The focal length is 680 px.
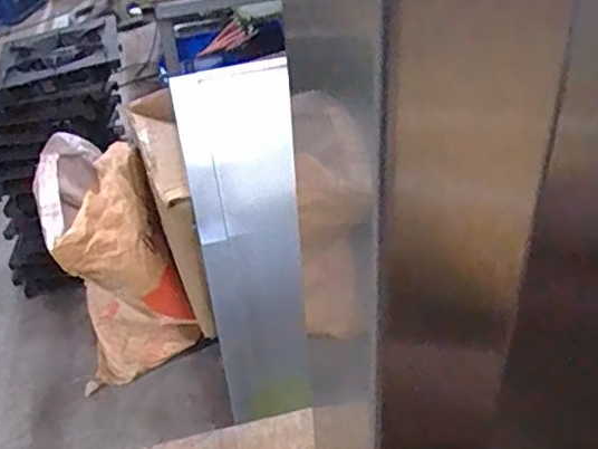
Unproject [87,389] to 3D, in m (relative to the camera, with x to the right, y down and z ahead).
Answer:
(-0.489, 0.380, 1.562)

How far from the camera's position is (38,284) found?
1780 millimetres

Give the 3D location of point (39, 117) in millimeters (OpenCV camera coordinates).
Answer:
(-587, -241, 1528)

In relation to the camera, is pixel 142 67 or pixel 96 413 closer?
pixel 96 413

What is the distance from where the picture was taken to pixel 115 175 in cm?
136.0

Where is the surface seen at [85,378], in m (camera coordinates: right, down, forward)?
(-0.501, 0.359, 1.583)

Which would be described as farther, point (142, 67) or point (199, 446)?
point (142, 67)

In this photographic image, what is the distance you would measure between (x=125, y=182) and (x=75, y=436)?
577 millimetres

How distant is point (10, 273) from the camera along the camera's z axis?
1.787 m

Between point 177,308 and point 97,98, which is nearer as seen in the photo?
point 177,308

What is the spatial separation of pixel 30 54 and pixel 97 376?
779 mm

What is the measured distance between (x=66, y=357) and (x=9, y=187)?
0.437 meters

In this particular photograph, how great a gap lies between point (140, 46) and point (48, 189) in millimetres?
1532

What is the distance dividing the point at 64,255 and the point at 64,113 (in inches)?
18.07

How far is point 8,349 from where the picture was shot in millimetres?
1668

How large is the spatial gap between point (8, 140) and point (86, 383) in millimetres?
586

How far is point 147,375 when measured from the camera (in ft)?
5.193

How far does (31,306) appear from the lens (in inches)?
69.23

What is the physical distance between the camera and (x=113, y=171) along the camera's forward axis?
4.477 feet

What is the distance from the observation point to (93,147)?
4.775 ft

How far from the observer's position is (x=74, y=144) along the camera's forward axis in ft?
4.664

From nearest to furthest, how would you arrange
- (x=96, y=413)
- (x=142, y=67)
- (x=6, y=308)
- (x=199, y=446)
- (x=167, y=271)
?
1. (x=199, y=446)
2. (x=167, y=271)
3. (x=96, y=413)
4. (x=6, y=308)
5. (x=142, y=67)

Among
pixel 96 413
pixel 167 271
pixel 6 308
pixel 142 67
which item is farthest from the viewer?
pixel 142 67
